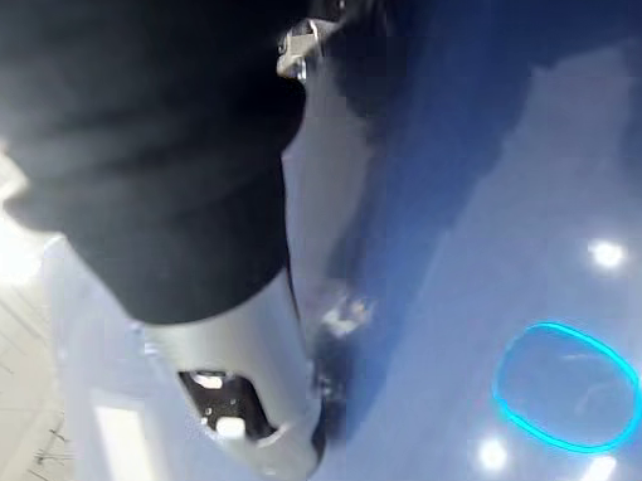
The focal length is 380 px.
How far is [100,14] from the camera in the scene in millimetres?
75

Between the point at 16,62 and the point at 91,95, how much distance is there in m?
0.014

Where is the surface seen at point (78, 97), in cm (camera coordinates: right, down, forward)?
(-5.5, -3.2, 8.2)

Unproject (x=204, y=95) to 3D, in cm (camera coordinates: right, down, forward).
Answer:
(-2.8, -3.5, 8.9)

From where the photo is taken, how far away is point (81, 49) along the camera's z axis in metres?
0.078

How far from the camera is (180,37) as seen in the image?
8.2 cm

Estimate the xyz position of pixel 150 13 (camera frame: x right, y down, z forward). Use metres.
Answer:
(-0.036, -0.048, 0.077)

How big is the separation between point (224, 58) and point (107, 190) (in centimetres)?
4.4

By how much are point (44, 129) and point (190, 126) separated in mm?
32

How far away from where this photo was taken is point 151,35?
0.262 feet

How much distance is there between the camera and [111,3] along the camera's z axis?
0.075m

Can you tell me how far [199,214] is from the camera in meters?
0.095

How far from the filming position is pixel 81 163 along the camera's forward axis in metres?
0.088

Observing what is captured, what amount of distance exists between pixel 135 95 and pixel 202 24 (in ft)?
0.072

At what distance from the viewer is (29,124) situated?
0.266 ft

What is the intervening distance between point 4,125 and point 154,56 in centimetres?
3.6

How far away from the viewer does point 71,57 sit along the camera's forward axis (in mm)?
78

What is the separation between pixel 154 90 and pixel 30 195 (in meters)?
0.039
